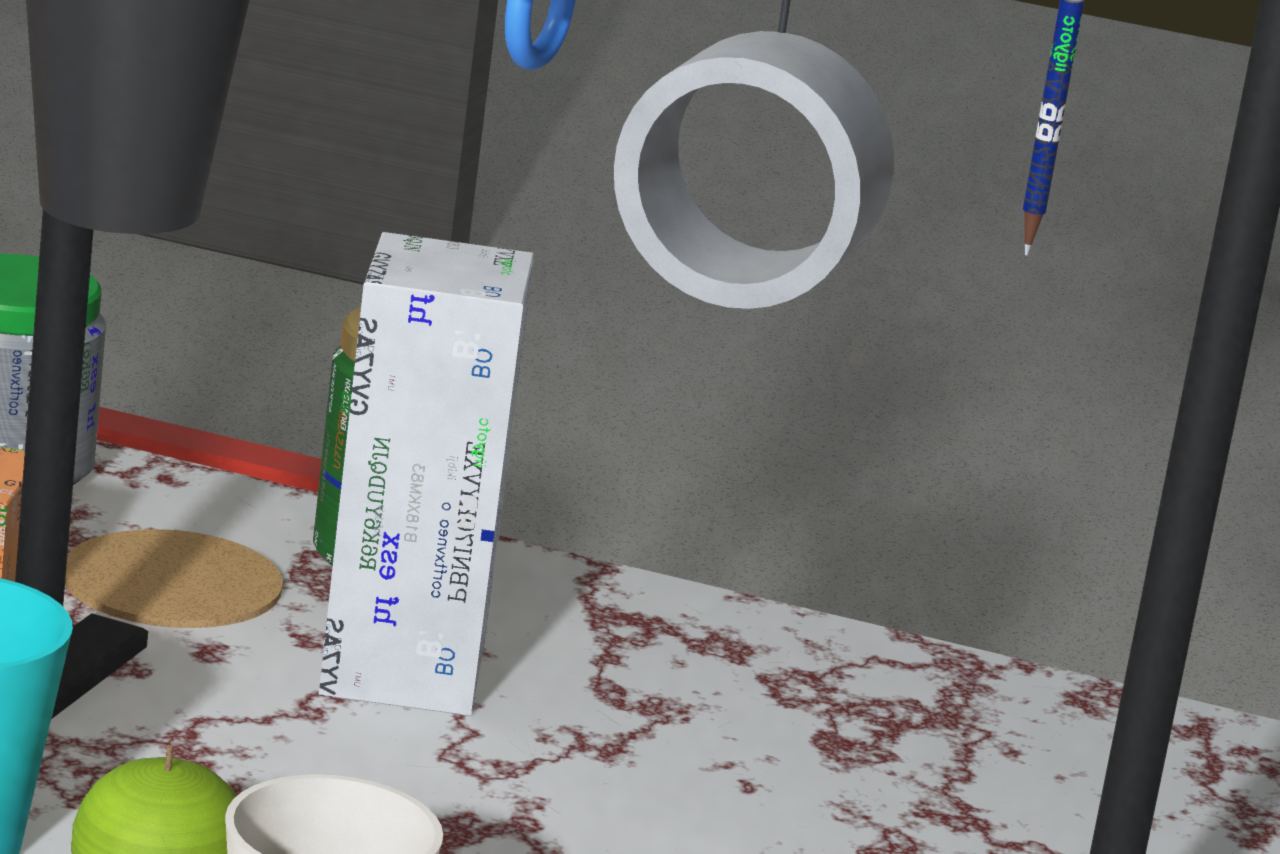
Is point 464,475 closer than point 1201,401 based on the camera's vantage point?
No

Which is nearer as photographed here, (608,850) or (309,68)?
(608,850)

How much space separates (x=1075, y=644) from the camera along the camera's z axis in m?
3.354

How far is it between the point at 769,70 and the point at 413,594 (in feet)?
1.241

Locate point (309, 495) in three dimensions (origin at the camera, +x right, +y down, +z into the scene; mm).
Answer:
(-169, 35, 1785)

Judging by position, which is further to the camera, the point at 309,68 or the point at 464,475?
the point at 309,68

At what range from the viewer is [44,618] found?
1.395 metres

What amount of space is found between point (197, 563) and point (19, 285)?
0.559ft

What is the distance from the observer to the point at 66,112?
1.347m

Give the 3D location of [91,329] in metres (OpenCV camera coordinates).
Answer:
(-0.271, -0.048, 1.727)

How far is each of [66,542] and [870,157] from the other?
41.6 cm

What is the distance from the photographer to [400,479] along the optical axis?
153.2cm

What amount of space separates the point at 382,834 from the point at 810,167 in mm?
3482

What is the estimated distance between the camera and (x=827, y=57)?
4.265 feet

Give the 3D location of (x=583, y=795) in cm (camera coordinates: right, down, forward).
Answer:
(-2.4, 15.9, 151.4)

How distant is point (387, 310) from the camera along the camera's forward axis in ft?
4.935

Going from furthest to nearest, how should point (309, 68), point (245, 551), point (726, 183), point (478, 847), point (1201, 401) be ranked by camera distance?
1. point (726, 183)
2. point (309, 68)
3. point (245, 551)
4. point (478, 847)
5. point (1201, 401)

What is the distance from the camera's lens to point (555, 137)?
15.469 feet

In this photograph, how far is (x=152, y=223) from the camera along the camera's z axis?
1.368 meters

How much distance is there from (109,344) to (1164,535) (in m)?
2.572

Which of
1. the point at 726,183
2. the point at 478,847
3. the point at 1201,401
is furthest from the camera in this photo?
the point at 726,183

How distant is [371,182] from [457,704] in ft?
8.133

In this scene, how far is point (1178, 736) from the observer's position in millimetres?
1652
